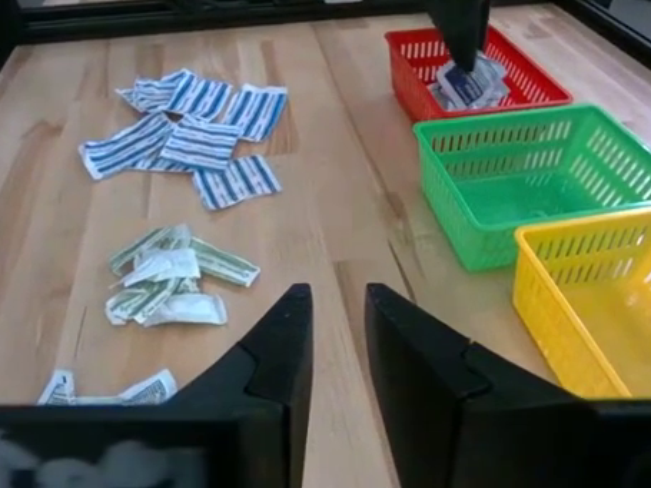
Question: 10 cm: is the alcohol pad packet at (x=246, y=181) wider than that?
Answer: no

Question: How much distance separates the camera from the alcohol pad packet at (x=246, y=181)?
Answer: approximately 38.4 cm

